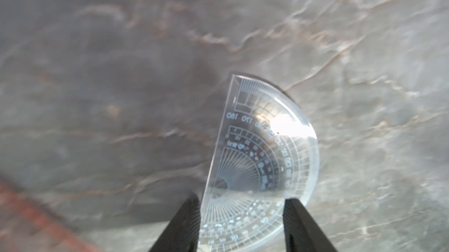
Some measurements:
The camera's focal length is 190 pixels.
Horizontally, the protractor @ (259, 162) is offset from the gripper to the right.
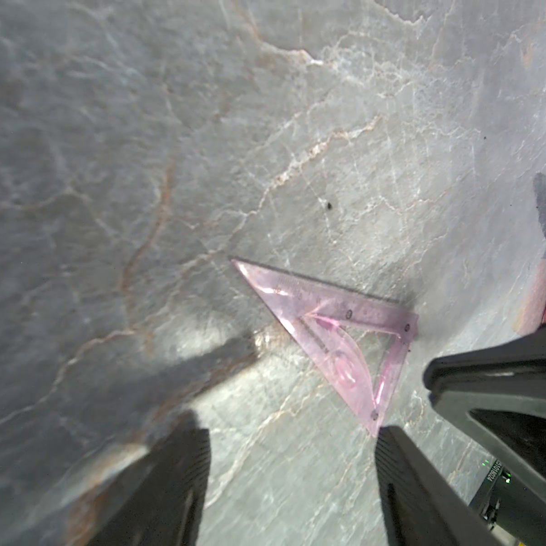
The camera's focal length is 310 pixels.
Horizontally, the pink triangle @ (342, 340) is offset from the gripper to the right.
